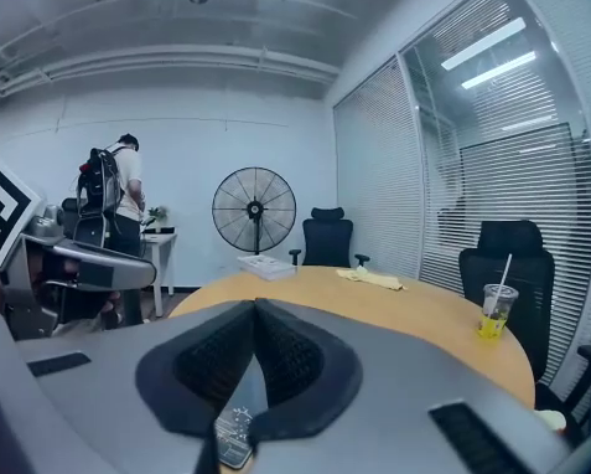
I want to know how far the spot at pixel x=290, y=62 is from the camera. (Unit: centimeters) 157.3 cm
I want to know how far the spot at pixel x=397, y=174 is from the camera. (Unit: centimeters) 141.4 cm
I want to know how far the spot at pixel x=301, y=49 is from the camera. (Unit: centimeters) 184.1 cm
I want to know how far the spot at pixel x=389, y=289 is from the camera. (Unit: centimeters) 73.7 cm
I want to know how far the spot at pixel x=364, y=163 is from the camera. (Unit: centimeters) 173.2 cm
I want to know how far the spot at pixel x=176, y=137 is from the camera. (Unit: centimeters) 166.6 cm
